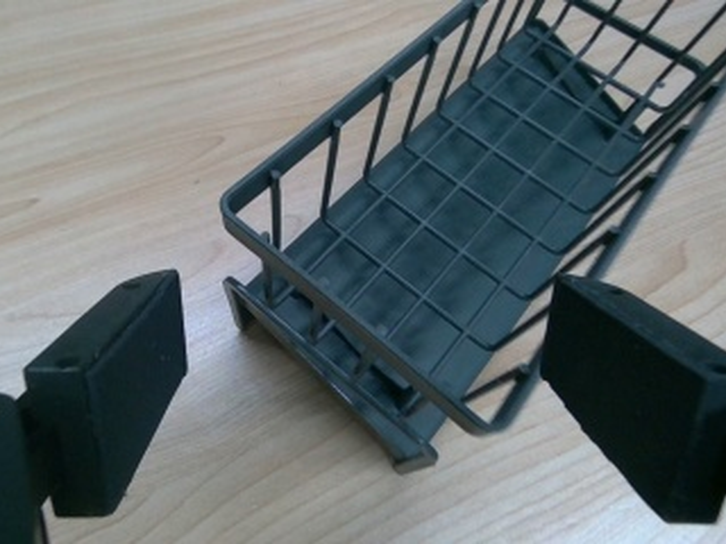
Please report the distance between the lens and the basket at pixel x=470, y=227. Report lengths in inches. 9.9 inches
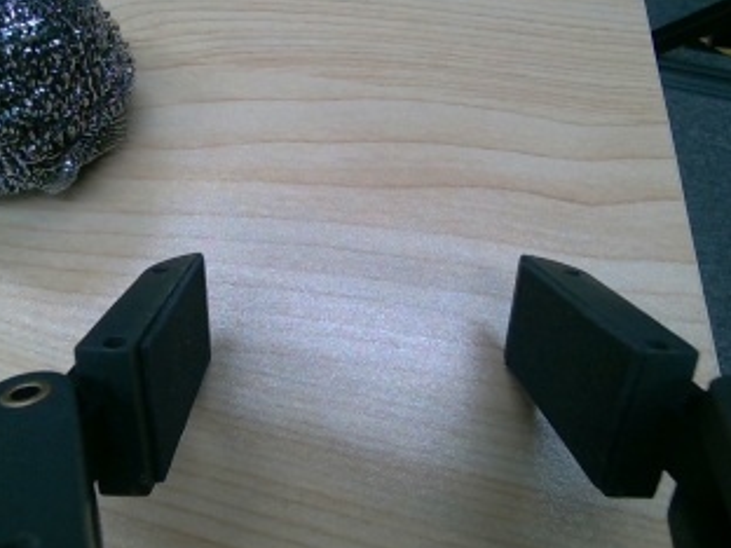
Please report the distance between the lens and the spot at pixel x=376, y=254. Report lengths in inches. 4.7 inches
